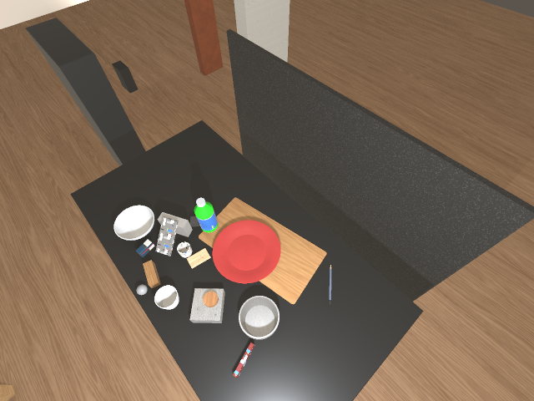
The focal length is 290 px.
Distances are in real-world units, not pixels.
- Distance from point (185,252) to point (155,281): 132 mm
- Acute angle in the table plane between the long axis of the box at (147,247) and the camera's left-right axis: 54 degrees
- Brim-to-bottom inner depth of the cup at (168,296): 49 mm
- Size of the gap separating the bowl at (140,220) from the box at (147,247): 18 mm
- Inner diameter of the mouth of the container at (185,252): 38 mm
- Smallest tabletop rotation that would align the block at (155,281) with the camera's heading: 25 degrees
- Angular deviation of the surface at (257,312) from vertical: 90 degrees
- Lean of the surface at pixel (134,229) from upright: 89 degrees
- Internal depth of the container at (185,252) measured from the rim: 32 mm
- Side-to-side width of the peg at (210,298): 46 mm
